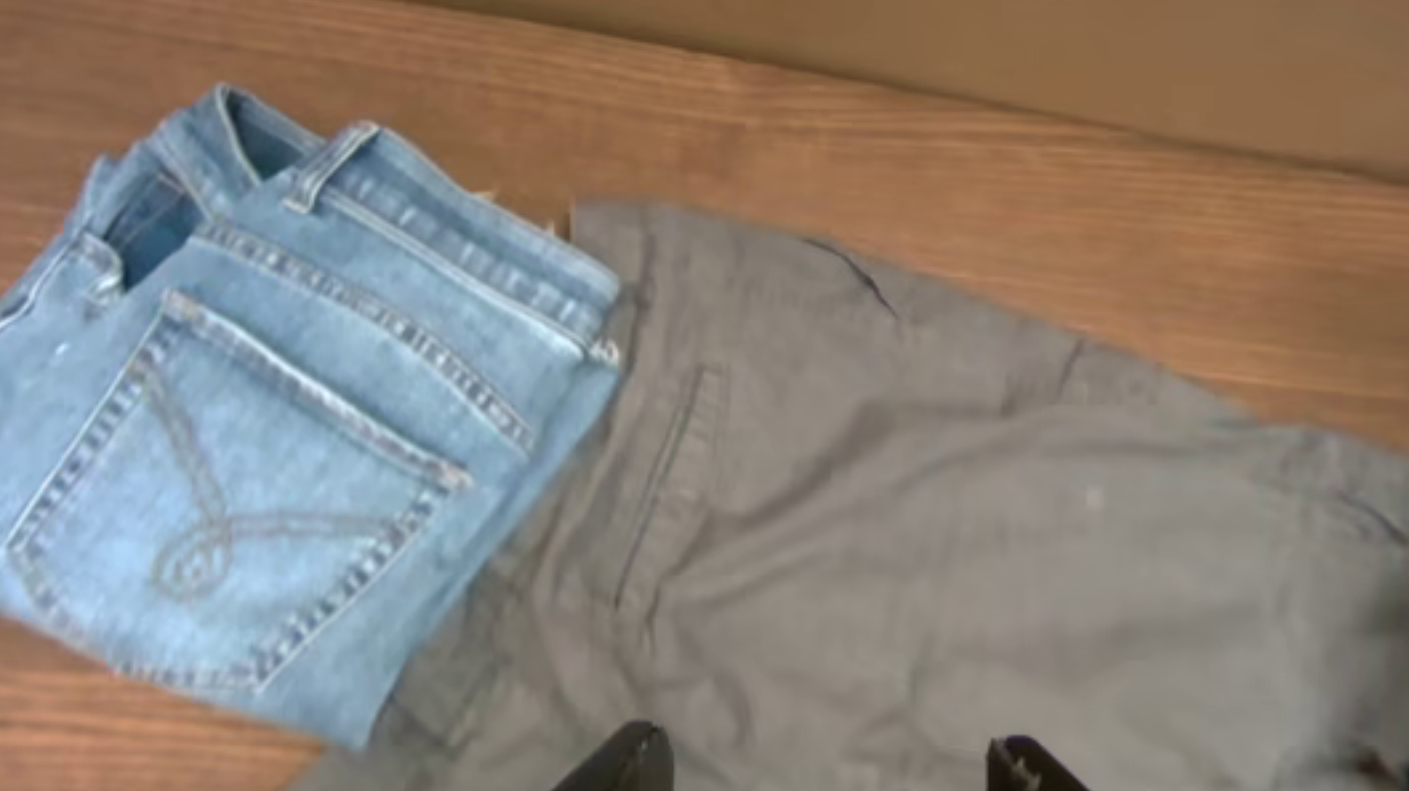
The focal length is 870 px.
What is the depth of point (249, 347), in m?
0.377
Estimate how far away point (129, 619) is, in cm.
34.7
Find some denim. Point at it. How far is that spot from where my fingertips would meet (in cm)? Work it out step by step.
Where the fingertips would meet: at (824, 766), depth ~ 9.5 cm
Denim: at (302, 360), depth ~ 38.4 cm
Forward = object depth - fingertip depth = 38.4 - 9.5 = 28.9 cm
Right of the fingertips ~ -23.6 cm
Down from the fingertips ~ -7.8 cm
Total distance = sqrt(forward**2 + right**2 + down**2) = sqrt(28.9**2 + (-23.6)**2 + (-7.8)**2) = 38.1 cm
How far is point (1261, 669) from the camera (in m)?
0.472
